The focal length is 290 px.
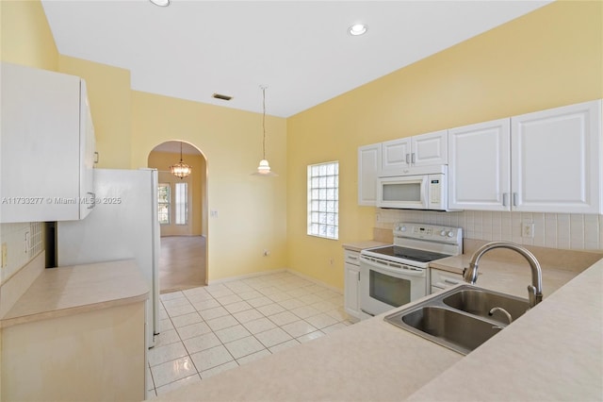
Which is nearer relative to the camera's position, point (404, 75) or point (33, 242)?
point (33, 242)

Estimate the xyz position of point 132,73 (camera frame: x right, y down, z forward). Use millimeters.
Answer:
(-2085, -1574, 3539)

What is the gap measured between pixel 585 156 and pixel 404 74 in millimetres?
2020

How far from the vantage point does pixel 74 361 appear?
1564 millimetres

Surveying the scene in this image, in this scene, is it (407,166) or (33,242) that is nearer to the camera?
(33,242)

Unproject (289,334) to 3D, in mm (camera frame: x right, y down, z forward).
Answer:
(-126, 1425, 3068)

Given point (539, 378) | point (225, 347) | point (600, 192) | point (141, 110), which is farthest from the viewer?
point (141, 110)

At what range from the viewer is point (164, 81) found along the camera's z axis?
12.5 feet

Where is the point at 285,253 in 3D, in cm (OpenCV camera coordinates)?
(-32, 102, 557)

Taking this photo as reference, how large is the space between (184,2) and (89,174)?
1514 millimetres

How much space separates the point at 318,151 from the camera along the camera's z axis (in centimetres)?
475

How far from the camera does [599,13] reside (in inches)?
80.6

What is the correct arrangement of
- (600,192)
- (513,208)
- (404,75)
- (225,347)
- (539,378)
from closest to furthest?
(539,378) < (600,192) < (513,208) < (225,347) < (404,75)

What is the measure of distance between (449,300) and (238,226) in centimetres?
399

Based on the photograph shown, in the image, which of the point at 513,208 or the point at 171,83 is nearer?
the point at 513,208

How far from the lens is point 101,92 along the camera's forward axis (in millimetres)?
3293

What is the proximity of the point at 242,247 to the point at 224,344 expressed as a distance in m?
2.33

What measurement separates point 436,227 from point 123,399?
2.82m

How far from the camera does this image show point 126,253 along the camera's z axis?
8.95 ft

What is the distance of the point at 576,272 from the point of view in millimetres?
2090

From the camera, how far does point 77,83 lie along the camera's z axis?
1.43 meters

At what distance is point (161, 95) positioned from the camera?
4297 millimetres

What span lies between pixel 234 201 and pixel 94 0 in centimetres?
322
